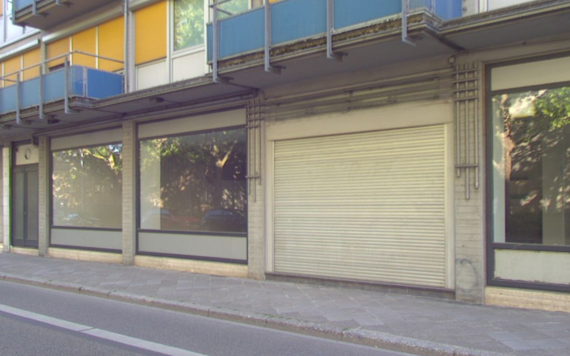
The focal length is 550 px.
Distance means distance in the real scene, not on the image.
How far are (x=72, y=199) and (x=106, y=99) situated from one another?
5.13 metres

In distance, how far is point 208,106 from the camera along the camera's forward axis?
1143 centimetres

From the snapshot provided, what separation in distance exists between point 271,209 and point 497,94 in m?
4.30

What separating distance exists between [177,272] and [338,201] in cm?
424

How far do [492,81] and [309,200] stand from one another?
11.5 ft

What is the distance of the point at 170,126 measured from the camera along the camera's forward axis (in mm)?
12278

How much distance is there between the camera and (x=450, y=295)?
830 cm

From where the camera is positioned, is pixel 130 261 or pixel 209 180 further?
pixel 209 180

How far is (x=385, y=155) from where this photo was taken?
29.9 ft

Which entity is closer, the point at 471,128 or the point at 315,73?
the point at 471,128

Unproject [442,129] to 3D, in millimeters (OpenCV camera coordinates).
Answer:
(2353, -715, 8579)

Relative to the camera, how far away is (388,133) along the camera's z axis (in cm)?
907

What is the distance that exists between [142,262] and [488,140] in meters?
8.01

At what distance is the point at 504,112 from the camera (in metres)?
8.59

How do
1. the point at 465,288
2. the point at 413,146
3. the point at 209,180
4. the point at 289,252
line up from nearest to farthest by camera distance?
1. the point at 465,288
2. the point at 413,146
3. the point at 289,252
4. the point at 209,180

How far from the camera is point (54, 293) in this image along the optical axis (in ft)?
32.8

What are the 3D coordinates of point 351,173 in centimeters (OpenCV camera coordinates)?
(111, -7, 941)

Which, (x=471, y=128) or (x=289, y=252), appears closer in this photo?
(x=471, y=128)

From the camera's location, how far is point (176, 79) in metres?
12.2

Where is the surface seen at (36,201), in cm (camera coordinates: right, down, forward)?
(-733, 66, 1571)

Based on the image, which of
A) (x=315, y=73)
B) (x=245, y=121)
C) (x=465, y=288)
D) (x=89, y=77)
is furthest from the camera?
(x=89, y=77)

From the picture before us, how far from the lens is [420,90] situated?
8739 mm

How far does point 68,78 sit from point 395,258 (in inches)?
318
